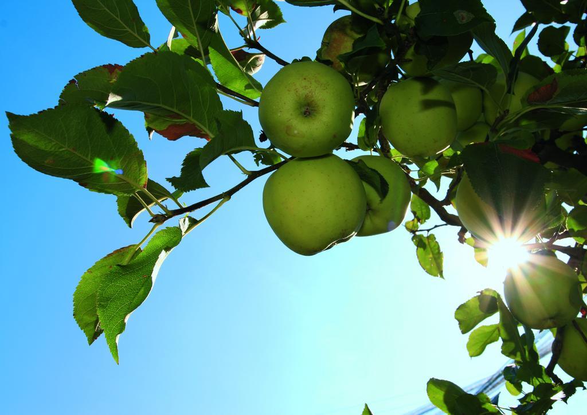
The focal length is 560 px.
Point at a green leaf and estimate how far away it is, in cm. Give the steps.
Position in the image: (80, 148)
Endpoints: (8, 121), (146, 171)
Size in pixels = sqrt((146 - 8)**2 + (171 - 121)**2) = 147 px
True size ~ 9.9 cm
Depth = focal length * true size / size in pixels = 560 * 9.9 / 147 = 37.7 cm
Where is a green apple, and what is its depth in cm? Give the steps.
Position in the image: (314, 203)
Endpoints: (265, 216), (364, 190)
Size in pixels = sqrt((364 - 265)**2 + (216 - 190)**2) = 102 px
True size ~ 7.5 cm
Depth = focal length * true size / size in pixels = 560 * 7.5 / 102 = 41.2 cm
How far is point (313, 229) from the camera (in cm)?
41.3
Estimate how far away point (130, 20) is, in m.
0.440
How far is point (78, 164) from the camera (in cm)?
38.7
